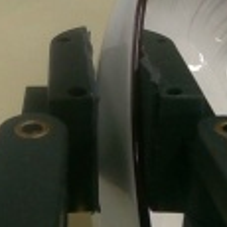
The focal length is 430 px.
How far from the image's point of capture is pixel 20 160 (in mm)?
69

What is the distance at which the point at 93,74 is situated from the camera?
9.6 cm

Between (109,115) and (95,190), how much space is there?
17 millimetres

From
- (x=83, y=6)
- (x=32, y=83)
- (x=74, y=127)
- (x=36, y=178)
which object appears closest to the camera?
(x=36, y=178)

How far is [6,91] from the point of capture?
0.679 feet

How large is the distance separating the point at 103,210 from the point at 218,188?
31 mm

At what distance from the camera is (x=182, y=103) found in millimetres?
85

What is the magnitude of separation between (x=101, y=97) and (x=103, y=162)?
0.015 m

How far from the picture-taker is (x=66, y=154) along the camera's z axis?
72 millimetres

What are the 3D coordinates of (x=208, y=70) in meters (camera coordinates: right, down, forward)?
(0.045, -0.021, 0.210)

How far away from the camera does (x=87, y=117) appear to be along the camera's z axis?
3.38 inches

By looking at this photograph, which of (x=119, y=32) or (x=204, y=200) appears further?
(x=119, y=32)

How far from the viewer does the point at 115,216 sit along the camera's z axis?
0.295 feet

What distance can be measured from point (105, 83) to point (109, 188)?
0.078 ft

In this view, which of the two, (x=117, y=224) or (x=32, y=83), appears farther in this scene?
(x=32, y=83)

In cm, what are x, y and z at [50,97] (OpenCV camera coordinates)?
(-1.3, -0.3, 8.6)

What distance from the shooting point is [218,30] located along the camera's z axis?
0.208 meters
